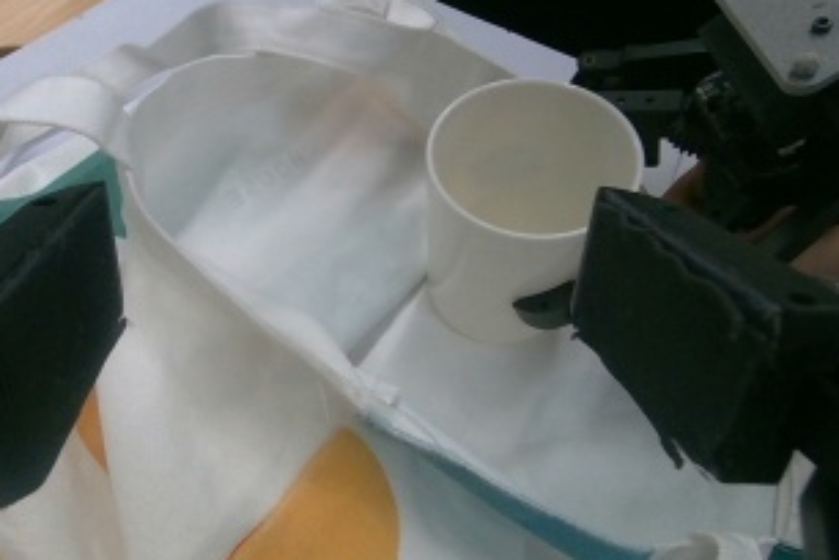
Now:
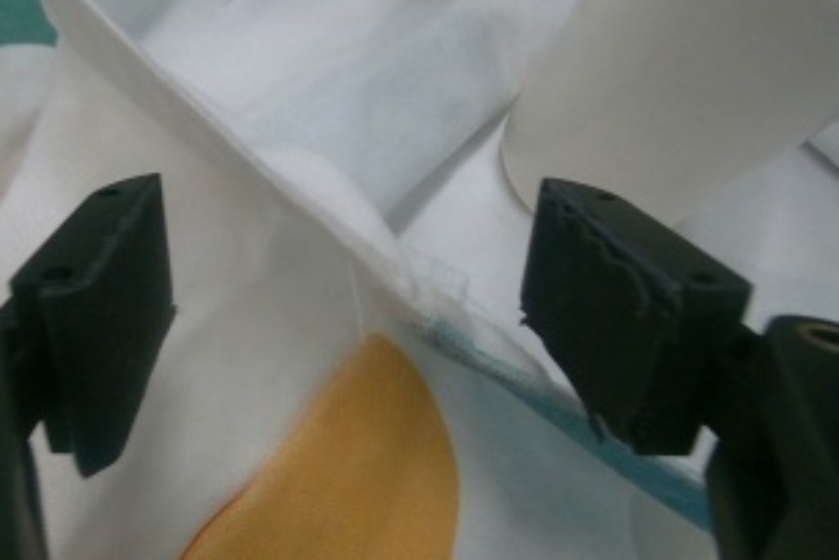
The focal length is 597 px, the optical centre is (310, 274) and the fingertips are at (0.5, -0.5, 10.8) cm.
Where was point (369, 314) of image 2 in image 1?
[338, 415]
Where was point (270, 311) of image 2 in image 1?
[272, 415]
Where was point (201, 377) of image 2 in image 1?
[230, 454]
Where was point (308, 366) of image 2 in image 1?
[300, 447]
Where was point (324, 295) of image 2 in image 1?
[308, 403]
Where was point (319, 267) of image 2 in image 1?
[304, 384]
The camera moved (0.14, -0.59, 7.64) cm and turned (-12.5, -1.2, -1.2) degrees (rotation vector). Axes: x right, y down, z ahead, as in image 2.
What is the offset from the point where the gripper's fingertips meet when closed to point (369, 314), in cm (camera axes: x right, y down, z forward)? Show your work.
In image 1: (338, 415)
Lens distortion: small
With the camera's turn undone = (338, 415) rotated by (12.5, 1.2, 1.2) degrees = (348, 283)
Disparity in y = 283 - 314 = -31 px
Pixels from centre = 283 - 274 = 9 px
Depth = (focal length × move down - pixels from centre × move ahead) / disparity = (597 × (-0.59) - 9 × 7.64) / (-31) = (-352.23 - 68.76) / (-31) = -420.99 / (-31) = 13.6 cm
Right of the camera = (x - centre x) × depth / focal length = (369 - 310) × 13.6 / 597 = 1.3 cm
Down from the camera = (y - centre y) × depth / focal length = (314 - 274) × 13.6 / 597 = 0.9 cm
From the fingertips = (right, down, depth) - fingertips = (1.3, 0.9, 13.6) - (0.5, -0.5, 10.8) = (0.8, 1.4, 2.8) cm
Between the fingers? no
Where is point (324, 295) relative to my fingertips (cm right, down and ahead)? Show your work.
In image 1: (308, 403)
Lens distortion: small
With the camera's turn undone = (308, 403) rotated by (12.5, 1.2, 1.2) degrees = (319, 271)
Disparity in y = 271 - 295 = -24 px
Pixels from centre = 271 - 274 = -3 px
Depth = (focal length × move down - pixels from centre × move ahead) / disparity = (597 × (-0.59) - (-3) × 7.64) / (-24) = (-352.23 - (-22.92)) / (-24) = -329.31 / (-24) = 13.7 cm
Right of the camera = (x - centre x) × depth / focal length = (324 - 310) × 13.7 / 597 = 0.3 cm
Down from the camera = (y - centre y) × depth / focal length = (295 - 274) × 13.7 / 597 = 0.5 cm
From the fingertips = (right, down, depth) - fingertips = (0.3, 0.5, 13.7) - (0.5, -0.5, 10.8) = (-0.2, 1.0, 2.9) cm
Between the fingers? no
